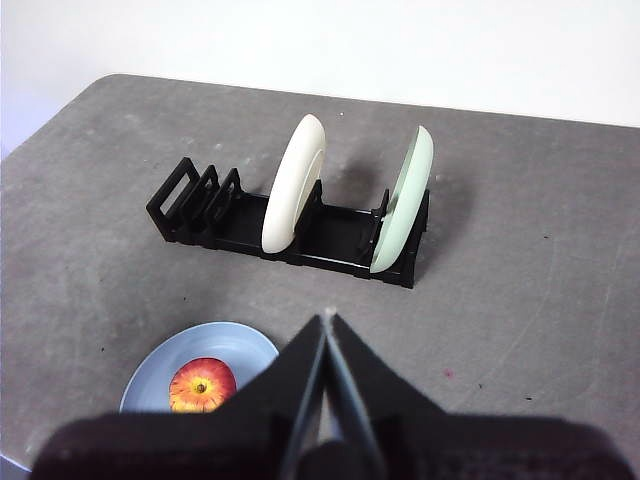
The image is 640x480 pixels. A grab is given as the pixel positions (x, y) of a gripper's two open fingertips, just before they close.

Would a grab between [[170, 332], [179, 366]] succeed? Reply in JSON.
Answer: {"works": true}

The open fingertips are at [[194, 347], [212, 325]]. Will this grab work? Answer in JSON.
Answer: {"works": false, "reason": "slips"}

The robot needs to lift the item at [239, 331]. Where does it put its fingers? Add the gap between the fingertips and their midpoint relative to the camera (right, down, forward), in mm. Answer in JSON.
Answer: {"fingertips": [[184, 326], [192, 355]], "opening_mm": 46, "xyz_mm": [-184, 135, 595]}

